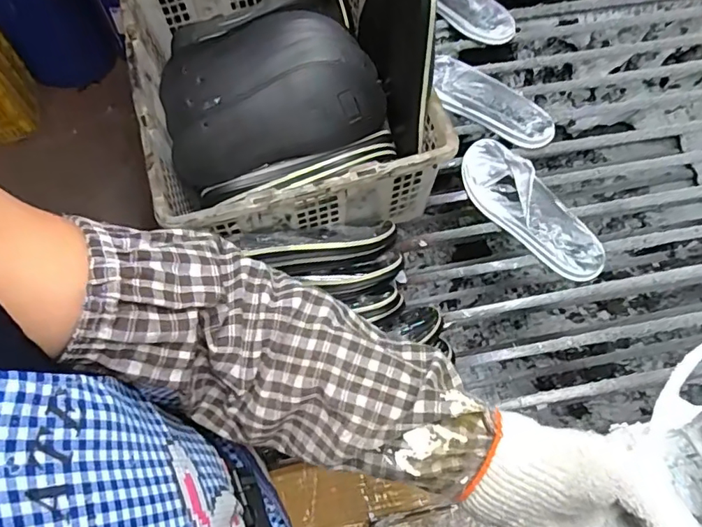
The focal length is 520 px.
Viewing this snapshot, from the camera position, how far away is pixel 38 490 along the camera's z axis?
20.6cm

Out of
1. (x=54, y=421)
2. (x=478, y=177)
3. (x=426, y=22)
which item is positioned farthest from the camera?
(x=478, y=177)

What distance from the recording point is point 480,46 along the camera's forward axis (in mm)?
997

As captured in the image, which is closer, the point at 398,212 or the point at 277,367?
the point at 277,367

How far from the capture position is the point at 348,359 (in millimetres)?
353

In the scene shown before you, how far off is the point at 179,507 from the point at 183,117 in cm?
51.4

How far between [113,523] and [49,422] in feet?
0.191

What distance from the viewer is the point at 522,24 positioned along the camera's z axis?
1034 millimetres

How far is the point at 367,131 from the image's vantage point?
0.681 metres

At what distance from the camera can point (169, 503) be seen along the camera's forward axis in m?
0.284

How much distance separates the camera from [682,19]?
105.2 cm

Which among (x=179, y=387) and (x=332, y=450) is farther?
(x=332, y=450)

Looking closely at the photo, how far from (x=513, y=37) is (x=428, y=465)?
887 mm

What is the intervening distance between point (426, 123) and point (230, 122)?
0.243m

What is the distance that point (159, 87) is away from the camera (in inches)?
28.75

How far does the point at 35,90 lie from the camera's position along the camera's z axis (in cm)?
190.0

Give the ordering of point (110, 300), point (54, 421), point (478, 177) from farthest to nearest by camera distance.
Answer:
point (478, 177), point (110, 300), point (54, 421)

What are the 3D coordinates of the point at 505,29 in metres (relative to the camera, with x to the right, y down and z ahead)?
(0.288, -0.437, 0.968)

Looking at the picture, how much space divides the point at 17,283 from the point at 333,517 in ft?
1.500

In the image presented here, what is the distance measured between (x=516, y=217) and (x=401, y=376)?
0.503 meters

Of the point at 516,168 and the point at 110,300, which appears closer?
the point at 110,300

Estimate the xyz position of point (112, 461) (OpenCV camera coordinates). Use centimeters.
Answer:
(-11.5, 9.6, 25.1)

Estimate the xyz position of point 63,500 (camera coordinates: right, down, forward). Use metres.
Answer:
(-0.120, 0.099, 0.217)
